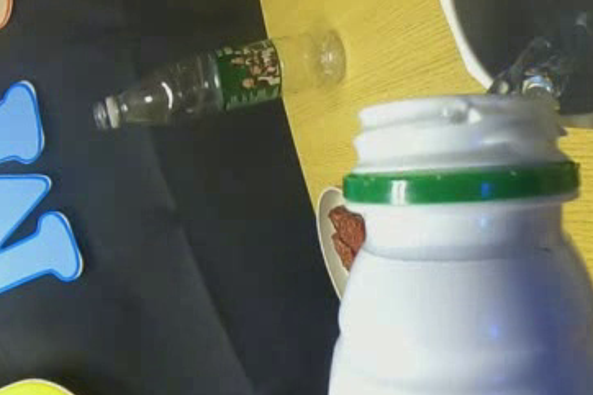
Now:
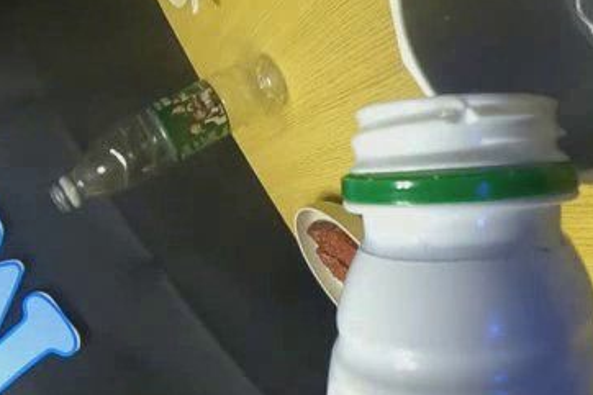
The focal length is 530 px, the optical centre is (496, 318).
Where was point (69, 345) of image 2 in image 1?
[70, 271]
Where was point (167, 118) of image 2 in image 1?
[224, 67]
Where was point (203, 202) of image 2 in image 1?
[242, 169]
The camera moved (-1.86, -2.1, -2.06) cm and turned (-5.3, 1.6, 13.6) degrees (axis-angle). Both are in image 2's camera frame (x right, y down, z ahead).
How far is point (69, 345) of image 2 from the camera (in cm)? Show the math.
Match in image 1: (70, 271)
Lens distortion: too large to triangulate
Depth ≈ 55.4 cm
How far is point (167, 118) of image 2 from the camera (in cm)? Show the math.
Match in image 1: (224, 67)
Lens distortion: too large to triangulate
Depth ≈ 32.0 cm
